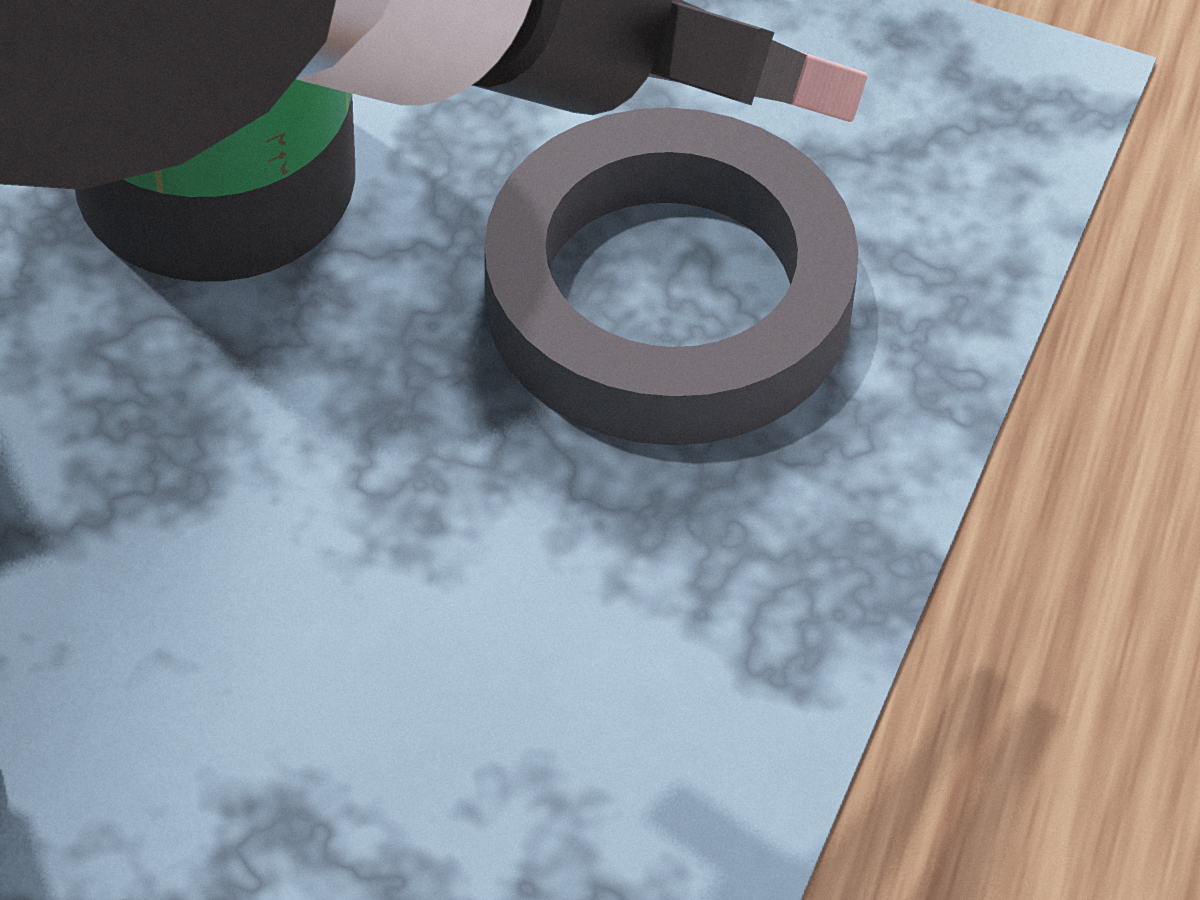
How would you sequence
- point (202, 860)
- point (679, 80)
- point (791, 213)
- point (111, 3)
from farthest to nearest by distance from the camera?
point (791, 213)
point (202, 860)
point (679, 80)
point (111, 3)

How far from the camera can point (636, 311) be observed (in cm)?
108.1

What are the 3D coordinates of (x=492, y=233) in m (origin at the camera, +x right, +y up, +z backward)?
(-0.032, 0.065, -1.066)

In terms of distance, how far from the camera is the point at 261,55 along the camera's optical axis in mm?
655

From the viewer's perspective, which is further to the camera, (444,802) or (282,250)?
(282,250)

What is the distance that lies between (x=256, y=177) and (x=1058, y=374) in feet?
0.816

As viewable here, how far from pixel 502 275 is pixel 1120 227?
0.656 feet

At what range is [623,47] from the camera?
760 mm

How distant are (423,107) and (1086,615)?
273 millimetres

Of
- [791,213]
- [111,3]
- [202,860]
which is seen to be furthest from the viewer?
[791,213]

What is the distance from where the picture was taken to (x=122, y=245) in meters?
1.082

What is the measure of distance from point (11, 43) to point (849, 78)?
293 mm

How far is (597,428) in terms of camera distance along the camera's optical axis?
1052 mm

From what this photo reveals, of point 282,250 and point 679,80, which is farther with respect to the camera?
point 282,250

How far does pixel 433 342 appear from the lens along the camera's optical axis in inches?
42.18

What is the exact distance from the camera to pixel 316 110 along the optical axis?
41.20 inches

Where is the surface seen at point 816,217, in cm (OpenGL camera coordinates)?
(6.6, 7.0, -107.3)

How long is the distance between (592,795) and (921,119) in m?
0.273

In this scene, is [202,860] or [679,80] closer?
[679,80]

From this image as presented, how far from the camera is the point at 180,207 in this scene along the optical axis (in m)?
1.055

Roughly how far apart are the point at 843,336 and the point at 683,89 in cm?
11.6

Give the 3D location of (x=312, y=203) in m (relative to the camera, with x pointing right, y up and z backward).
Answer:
(-0.087, 0.075, -1.076)

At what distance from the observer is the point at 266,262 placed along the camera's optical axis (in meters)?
1.082
